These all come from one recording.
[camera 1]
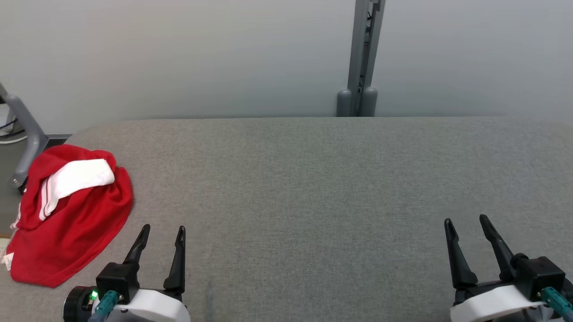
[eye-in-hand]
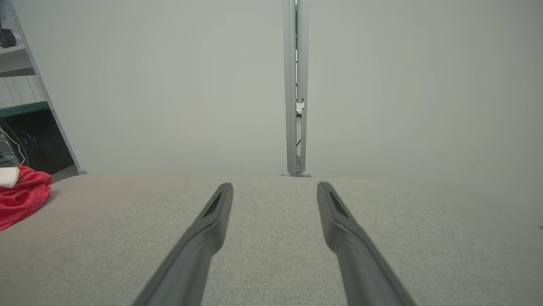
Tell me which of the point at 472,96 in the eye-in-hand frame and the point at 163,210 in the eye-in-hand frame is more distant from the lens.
The point at 472,96 in the eye-in-hand frame
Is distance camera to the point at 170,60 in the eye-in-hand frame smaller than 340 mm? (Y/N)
N
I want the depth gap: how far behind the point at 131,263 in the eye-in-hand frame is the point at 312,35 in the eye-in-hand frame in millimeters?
340 mm
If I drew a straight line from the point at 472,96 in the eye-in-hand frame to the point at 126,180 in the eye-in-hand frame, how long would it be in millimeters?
961 mm
